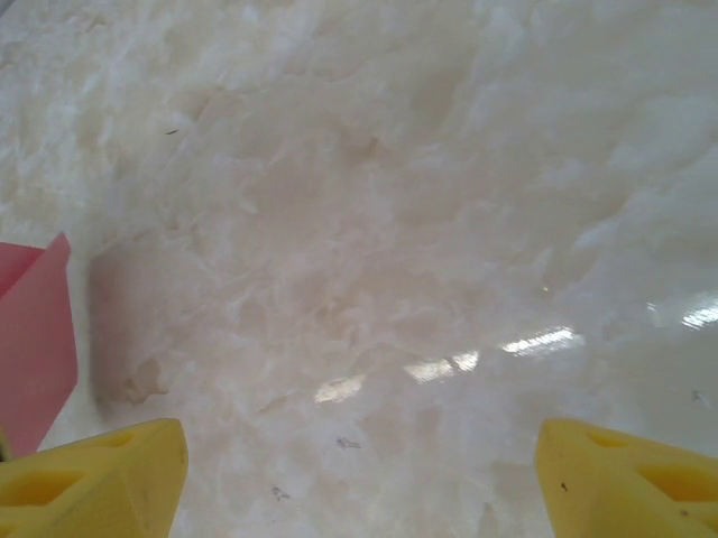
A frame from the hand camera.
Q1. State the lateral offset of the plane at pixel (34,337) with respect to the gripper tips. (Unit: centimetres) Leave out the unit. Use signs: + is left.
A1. +19.5

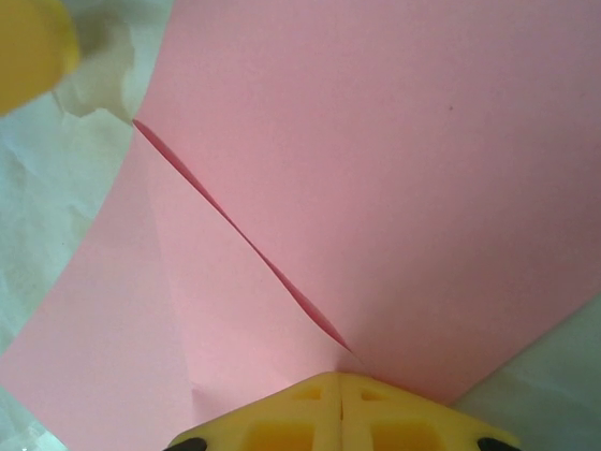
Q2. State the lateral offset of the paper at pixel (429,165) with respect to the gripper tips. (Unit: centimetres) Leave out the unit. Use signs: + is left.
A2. -1.3

